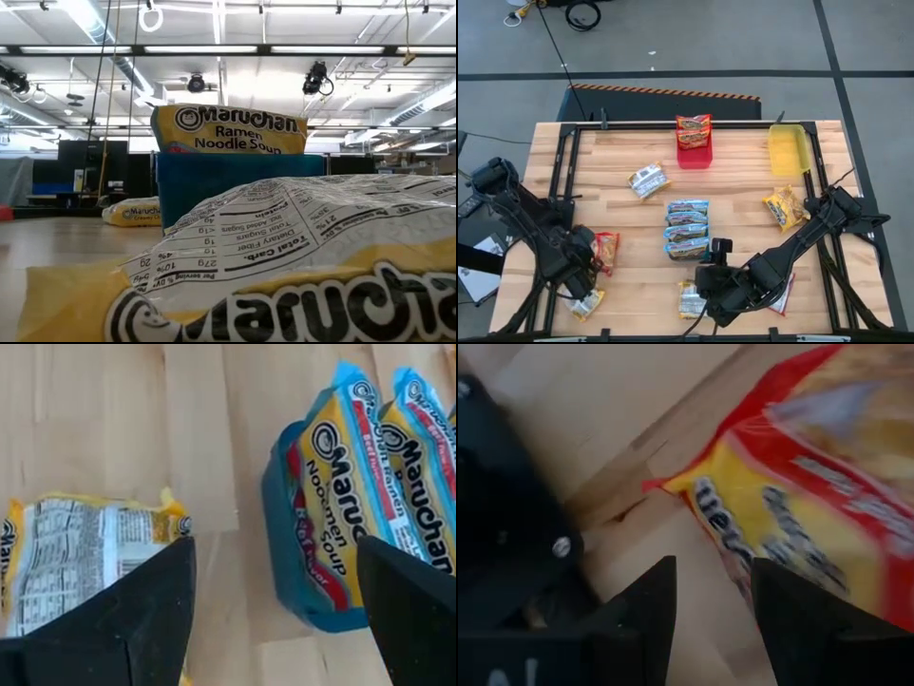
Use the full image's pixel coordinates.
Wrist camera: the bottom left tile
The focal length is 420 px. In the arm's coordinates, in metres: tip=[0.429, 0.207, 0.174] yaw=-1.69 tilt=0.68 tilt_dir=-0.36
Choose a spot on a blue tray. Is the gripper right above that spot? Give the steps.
Blue tray: pixel (285, 548)
Spot straight below the gripper: (206, 583)
Error right in the image ≈ 0.048 m
Error up in the image ≈ 0.023 m
Image right, in the arm's axes = (cos(yaw), sin(yaw)) = (cos(-1.69), sin(-1.69)) = (-0.119, -0.993)
Image up, in the arm's axes = (-sin(yaw), cos(yaw)) = (0.993, -0.119)
Move = error right * image right + error up * image up = 0.048 * (-0.119, -0.993) + 0.023 * (0.993, -0.119) = (0.017, -0.050) m
Goal = tip + move = (0.429, 0.207) + (0.017, -0.050) = (0.446, 0.157) m
Distance to move = sqrt(0.017^2 + (-0.050)^2) = 0.053 m
Lined up (within 0.02 m)? 0.053 >= 0.02, so no
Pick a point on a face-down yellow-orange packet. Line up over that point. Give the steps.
Face-down yellow-orange packet: pixel (85, 561)
Spot straight below the gripper: (206, 583)
Error right in the image ≈ -0.071 m
Error up in the image ≈ 0.009 m
Image right, in the arm's axes = (cos(yaw), sin(yaw)) = (cos(-1.69), sin(-1.69)) = (-0.119, -0.993)
Image up, in the arm's axes = (-sin(yaw), cos(yaw)) = (0.993, -0.119)
Move = error right * image right + error up * image up = -0.071 * (-0.119, -0.993) + 0.009 * (0.993, -0.119) = (0.017, 0.069) m
Goal = tip + move = (0.429, 0.207) + (0.017, 0.069) = (0.446, 0.276) m
Distance to move = sqrt(0.017^2 + 0.069^2) = 0.071 m
Lined up before the move (within 0.02 m)? 0.071 >= 0.02, so no
